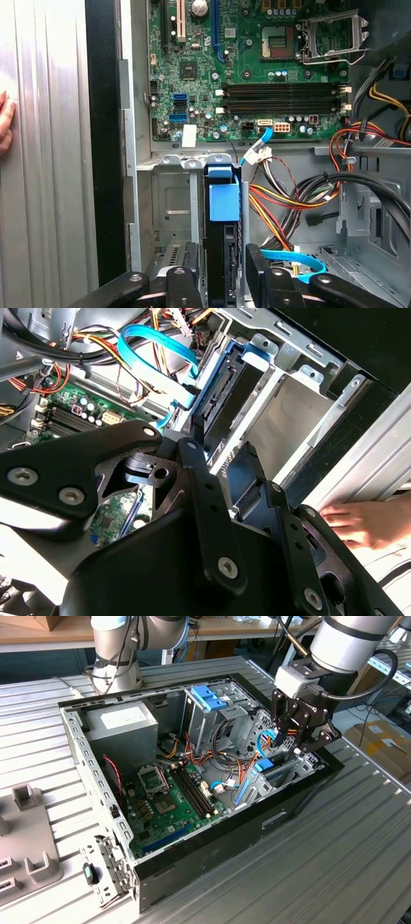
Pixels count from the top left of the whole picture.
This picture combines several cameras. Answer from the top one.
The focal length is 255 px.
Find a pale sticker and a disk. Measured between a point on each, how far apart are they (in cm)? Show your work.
Pale sticker: at (189, 135), depth ≈ 25.7 cm
Disk: at (224, 212), depth ≈ 18.0 cm
Gap in the image plane ≈ 6.8 cm
Depth gap = 25.7 − 18.0 = 7.7 cm
Total distance = √(gap in the image plane² + depth gap²) = √(6.8² + 7.7²) = 10.3 cm
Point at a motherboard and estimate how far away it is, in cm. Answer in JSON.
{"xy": [257, 64], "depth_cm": 31.3}
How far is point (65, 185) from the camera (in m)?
0.342
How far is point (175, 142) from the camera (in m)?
0.324
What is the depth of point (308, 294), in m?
0.099
